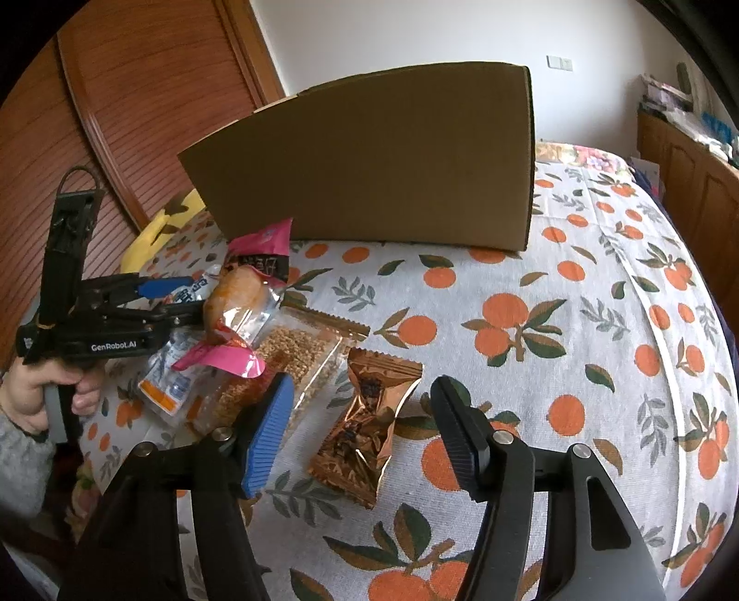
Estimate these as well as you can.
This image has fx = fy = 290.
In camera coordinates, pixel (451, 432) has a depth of 8.8 centimeters.
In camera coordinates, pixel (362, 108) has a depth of 13.6 centimeters.
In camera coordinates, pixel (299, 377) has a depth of 13.2 centimeters.
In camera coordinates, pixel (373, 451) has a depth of 10.2 centimeters.
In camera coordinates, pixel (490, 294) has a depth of 15.7 centimeters.
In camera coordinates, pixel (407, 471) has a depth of 10.5 centimeters.
